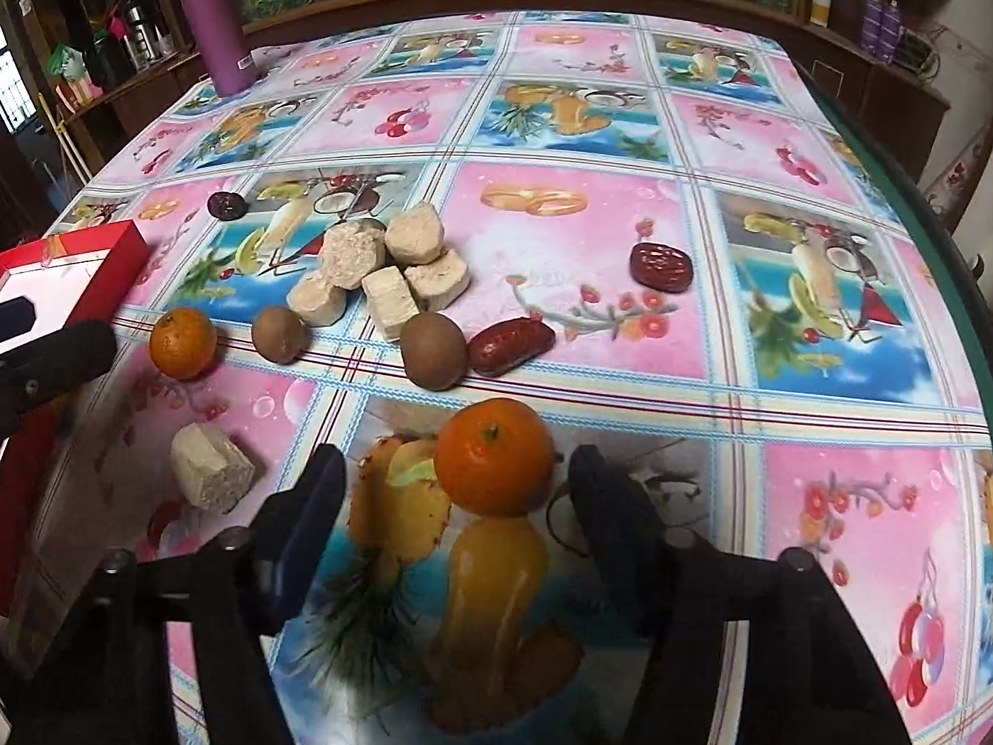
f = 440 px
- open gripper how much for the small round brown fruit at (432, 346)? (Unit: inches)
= 0.9
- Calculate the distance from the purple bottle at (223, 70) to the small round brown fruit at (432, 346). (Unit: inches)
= 20.7
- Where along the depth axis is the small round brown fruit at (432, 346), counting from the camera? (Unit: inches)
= 5.6
